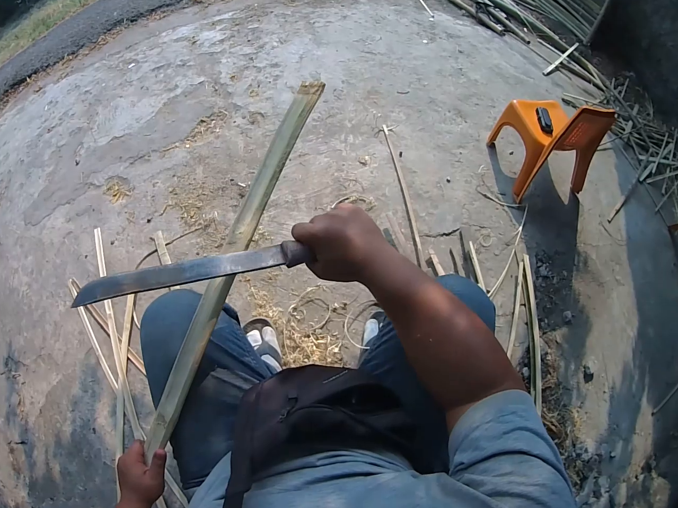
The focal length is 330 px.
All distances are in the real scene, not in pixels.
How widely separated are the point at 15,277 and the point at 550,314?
1866 mm

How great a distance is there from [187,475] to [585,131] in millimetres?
1304

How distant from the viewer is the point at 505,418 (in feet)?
0.926

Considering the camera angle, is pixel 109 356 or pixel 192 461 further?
pixel 109 356

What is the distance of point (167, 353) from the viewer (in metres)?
0.395

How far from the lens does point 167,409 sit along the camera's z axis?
372 millimetres

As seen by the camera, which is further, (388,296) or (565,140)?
(565,140)

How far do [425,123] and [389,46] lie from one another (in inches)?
20.67

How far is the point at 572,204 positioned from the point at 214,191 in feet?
4.268

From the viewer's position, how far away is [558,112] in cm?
91.6

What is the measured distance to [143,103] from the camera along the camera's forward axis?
1.130 m

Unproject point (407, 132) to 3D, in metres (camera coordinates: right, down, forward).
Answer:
(0.253, -0.423, 1.085)

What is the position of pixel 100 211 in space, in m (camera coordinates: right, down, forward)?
(-0.803, -0.149, 0.888)

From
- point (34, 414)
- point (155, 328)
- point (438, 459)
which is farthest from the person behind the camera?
point (34, 414)

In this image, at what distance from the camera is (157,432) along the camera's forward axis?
370 millimetres

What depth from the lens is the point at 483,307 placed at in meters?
0.460

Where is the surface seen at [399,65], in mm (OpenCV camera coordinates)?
(296, -817, 1245)

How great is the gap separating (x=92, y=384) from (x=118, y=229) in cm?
50.3

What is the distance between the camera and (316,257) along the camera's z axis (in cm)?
40.5

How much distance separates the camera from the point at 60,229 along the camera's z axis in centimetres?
84.0

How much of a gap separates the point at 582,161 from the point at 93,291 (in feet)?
4.535

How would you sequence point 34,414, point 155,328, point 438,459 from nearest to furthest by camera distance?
point 438,459, point 155,328, point 34,414

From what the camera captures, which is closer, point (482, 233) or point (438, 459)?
point (438, 459)
